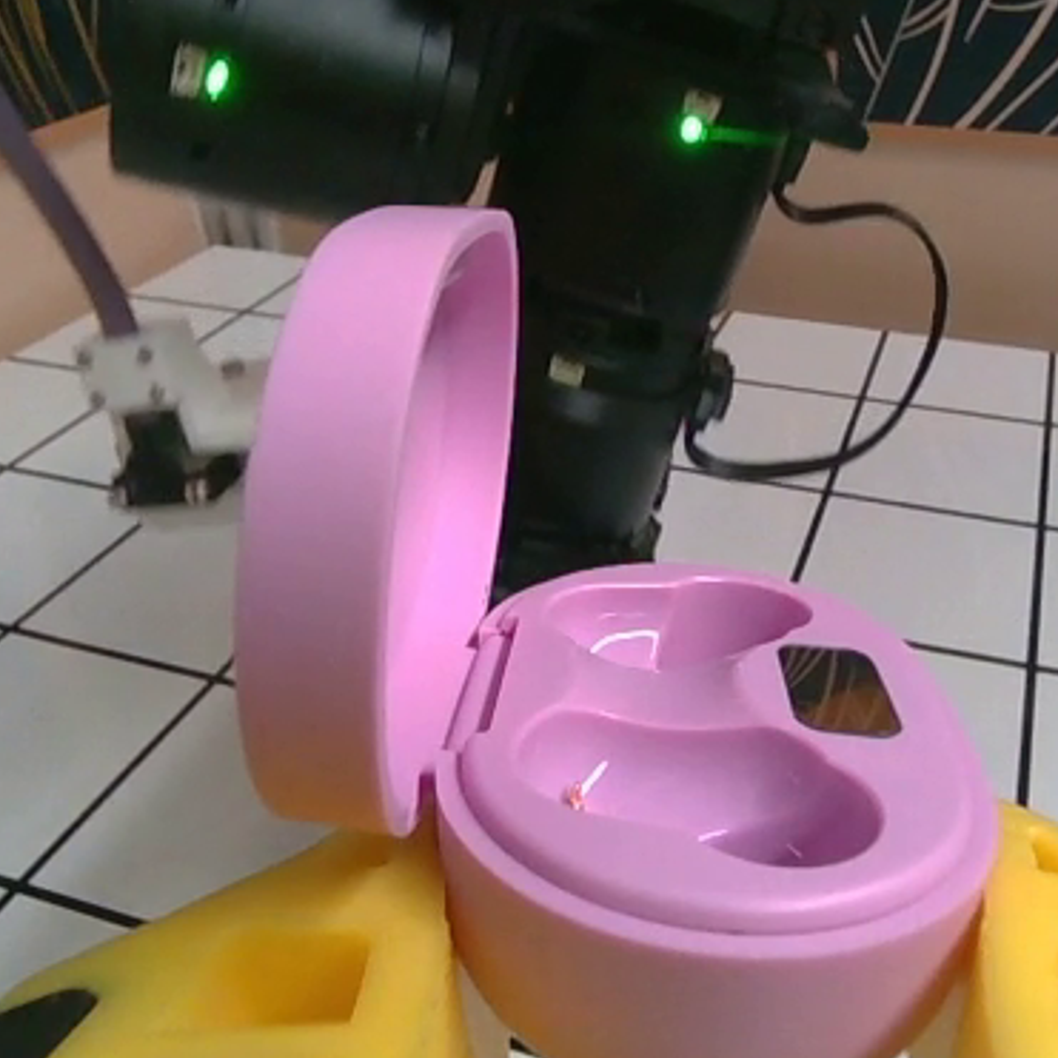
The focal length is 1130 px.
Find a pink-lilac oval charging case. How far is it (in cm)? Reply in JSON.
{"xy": [714, 799], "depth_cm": 8.0}
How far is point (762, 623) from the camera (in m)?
0.108
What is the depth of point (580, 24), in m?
0.205
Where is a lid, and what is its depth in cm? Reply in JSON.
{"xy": [377, 469], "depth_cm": 5.8}
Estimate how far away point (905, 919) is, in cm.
6.6
